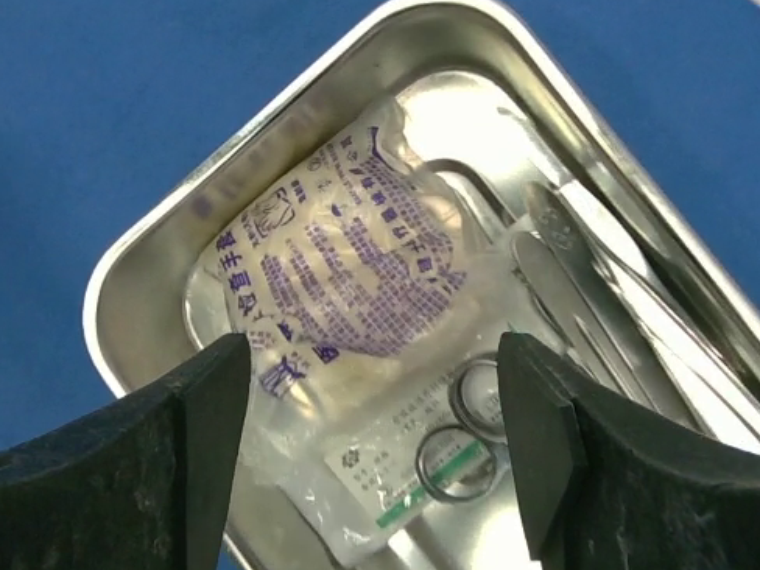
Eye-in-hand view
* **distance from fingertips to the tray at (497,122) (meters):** 0.094
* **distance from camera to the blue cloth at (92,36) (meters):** 0.230
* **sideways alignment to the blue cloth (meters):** left by 0.108
